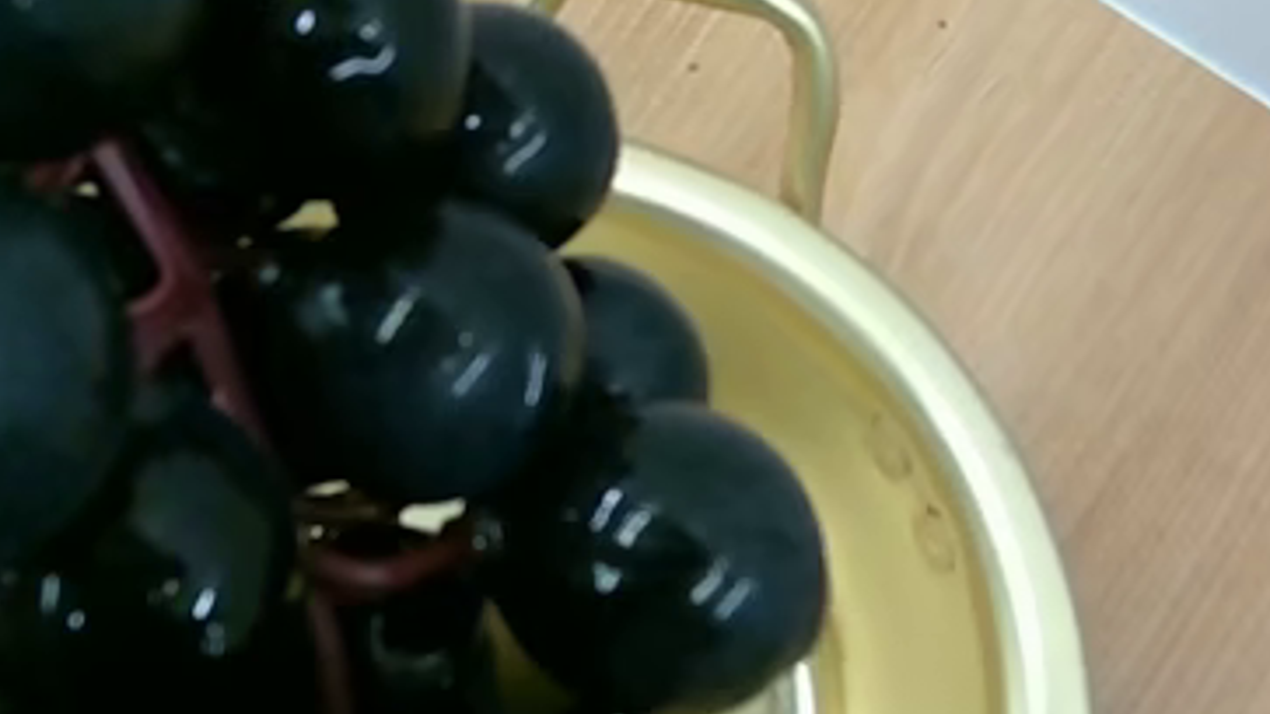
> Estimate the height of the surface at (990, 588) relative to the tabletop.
It's 7.4 centimeters up.
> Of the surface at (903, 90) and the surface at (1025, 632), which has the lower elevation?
It's the surface at (903, 90).
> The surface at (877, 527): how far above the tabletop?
It's 6.5 centimeters up.
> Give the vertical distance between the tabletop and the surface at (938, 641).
Its height is 6.9 centimeters.
